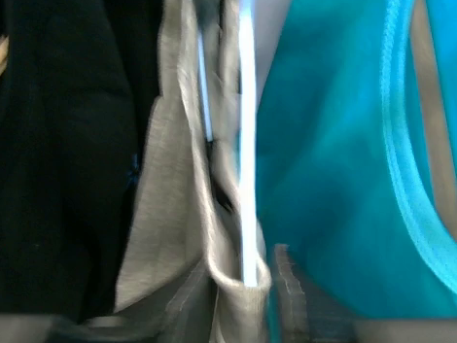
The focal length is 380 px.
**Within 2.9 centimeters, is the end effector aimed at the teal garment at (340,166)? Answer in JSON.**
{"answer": false}

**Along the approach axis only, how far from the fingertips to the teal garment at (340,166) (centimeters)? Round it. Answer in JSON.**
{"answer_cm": 9}

